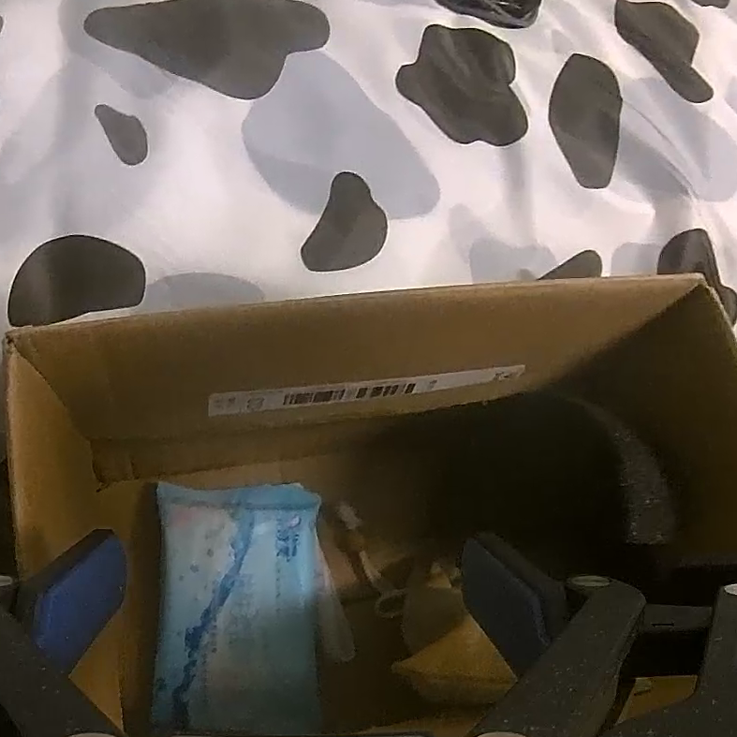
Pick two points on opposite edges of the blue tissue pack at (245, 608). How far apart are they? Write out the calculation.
True size ≈ 7.4 cm
Endpoints: (160, 607), (319, 610)
Apparent size = √((319 − 160)² + (610 − 607)²) = 159 px
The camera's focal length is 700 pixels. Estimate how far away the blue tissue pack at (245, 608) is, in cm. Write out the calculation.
Depth = focal length × true size ÷ apparent size = 700 × 7.4 ÷ 159 = 32.6 cm
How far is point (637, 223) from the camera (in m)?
0.298
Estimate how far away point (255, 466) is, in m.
0.340
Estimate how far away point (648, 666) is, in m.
0.079
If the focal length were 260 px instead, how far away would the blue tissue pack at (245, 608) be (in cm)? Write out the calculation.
Depth = focal length × true size ÷ apparent size = 260 × 7.4 ÷ 159 = 12.1 cm
